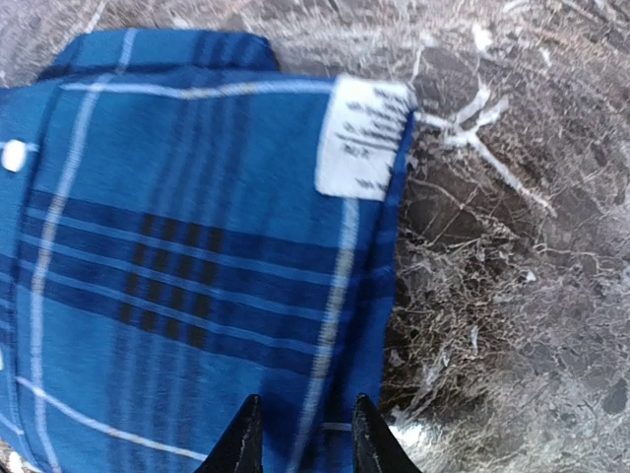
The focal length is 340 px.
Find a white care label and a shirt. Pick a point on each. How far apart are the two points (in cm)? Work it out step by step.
White care label: pixel (358, 138), depth: about 9.1 cm
Shirt: pixel (197, 245), depth: about 9.8 cm
Difference in the image plane: about 5.6 cm
Depth difference = 9.8 - 9.1 = 0.7 cm
Total distance = sqrt(difference in the image plane^2 + depth difference^2) = sqrt(5.6^2 + 0.7^2) = 5.6 cm
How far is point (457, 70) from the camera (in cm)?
11.5
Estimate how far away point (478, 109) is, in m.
0.11
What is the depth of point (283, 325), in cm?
9.4
